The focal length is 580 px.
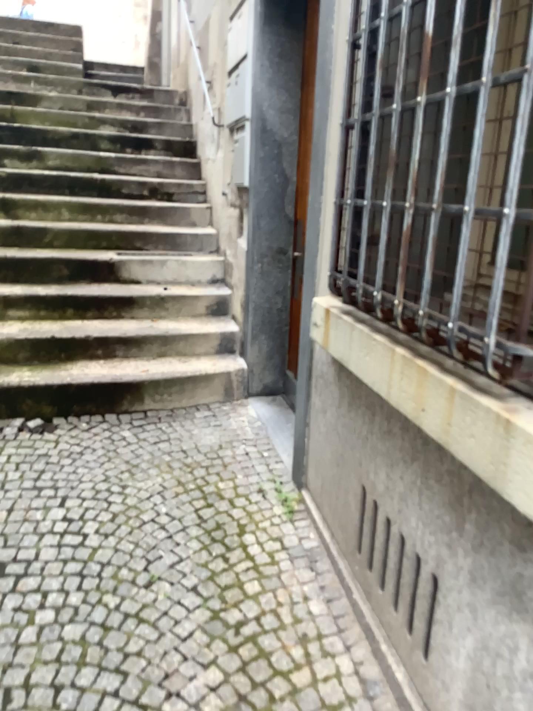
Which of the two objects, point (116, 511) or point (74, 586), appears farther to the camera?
point (116, 511)

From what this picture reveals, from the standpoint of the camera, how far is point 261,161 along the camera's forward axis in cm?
306

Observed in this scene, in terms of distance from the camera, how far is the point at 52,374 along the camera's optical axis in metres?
2.87

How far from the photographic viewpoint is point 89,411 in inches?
117

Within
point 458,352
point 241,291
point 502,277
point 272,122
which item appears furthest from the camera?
point 241,291

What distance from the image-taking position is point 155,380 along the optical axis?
3.16 m

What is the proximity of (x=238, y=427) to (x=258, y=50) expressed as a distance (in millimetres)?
1890

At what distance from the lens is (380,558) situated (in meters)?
1.56

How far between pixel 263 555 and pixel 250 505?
286mm

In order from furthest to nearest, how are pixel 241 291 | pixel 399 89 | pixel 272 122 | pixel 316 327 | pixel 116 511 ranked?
pixel 241 291 > pixel 272 122 > pixel 116 511 > pixel 316 327 > pixel 399 89

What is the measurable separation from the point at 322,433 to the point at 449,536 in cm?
81

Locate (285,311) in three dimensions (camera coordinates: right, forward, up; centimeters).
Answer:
(11, 309, 19)

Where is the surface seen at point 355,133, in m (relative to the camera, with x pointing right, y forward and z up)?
(0.24, 1.58, 0.58)

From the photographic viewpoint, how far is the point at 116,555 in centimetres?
192

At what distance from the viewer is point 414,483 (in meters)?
1.35

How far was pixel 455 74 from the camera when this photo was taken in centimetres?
102

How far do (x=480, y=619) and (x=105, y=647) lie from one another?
100cm

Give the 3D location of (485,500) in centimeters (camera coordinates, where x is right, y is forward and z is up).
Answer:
(41, 107, -28)

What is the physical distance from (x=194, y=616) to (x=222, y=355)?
181 centimetres

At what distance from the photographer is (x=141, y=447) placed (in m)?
2.64

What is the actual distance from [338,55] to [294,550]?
1560 mm

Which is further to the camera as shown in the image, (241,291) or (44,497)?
(241,291)

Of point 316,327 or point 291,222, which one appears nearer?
point 316,327
